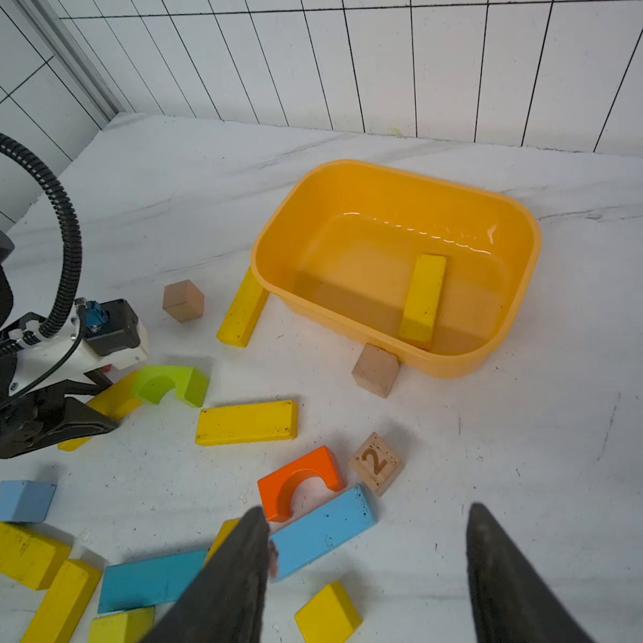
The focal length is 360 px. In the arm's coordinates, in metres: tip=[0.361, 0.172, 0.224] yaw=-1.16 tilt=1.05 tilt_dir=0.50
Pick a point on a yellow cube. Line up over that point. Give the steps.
Yellow cube: pixel (329, 619)
Going straight down, the gripper lands at: (408, 556)
Error right in the picture ~ -0.051 m
Error up in the picture ~ -0.034 m
Picture right, in the arm's axes = (cos(yaw), sin(yaw)) = (cos(-1.16), sin(-1.16)) = (0.399, -0.917)
Picture up, in the arm's axes = (-sin(yaw), cos(yaw)) = (0.917, 0.399)
Move = error right * picture right + error up * picture up = -0.051 * (0.399, -0.917) + (-0.034) * (0.917, 0.399) = (-0.052, 0.033) m
New position = tip + move = (0.361, 0.172) + (-0.052, 0.033) = (0.309, 0.205) m
Length of the move = sqrt((-0.052)**2 + 0.033**2) = 0.062 m
Lined up before moving (within 0.02 m)? 0.062 >= 0.02, so no
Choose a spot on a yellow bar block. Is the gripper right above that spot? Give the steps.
Yellow bar block: pixel (11, 550)
Going straight down, the gripper lands at: (408, 556)
Error right in the picture ~ -0.338 m
Error up in the picture ~ 0.002 m
Picture right, in the arm's axes = (cos(yaw), sin(yaw)) = (cos(-1.16), sin(-1.16)) = (0.399, -0.917)
Picture up, in the arm's axes = (-sin(yaw), cos(yaw)) = (0.917, 0.399)
Move = error right * picture right + error up * picture up = -0.338 * (0.399, -0.917) + 0.002 * (0.917, 0.399) = (-0.133, 0.311) m
New position = tip + move = (0.361, 0.172) + (-0.133, 0.311) = (0.228, 0.483) m
Length of the move = sqrt((-0.133)**2 + 0.311**2) = 0.338 m
Lined up (within 0.02 m)? 0.338 >= 0.02, so no
